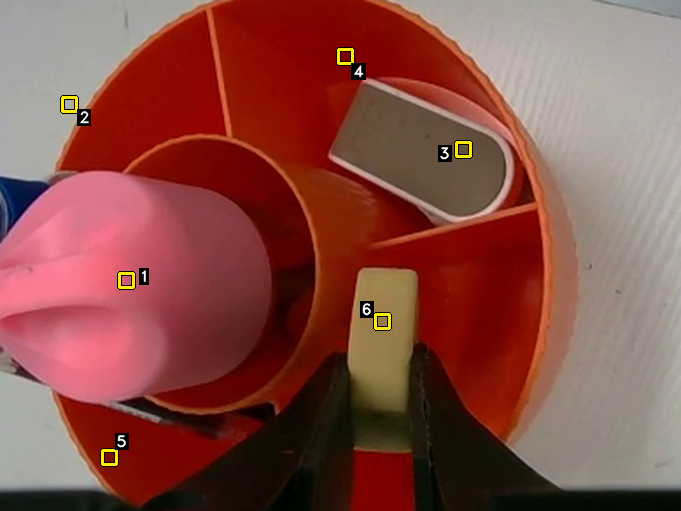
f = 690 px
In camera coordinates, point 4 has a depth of 20.9cm.
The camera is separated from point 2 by 33.7cm.
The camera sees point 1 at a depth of 11.6cm.
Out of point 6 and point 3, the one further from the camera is point 3.
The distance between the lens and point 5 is 19.8cm.
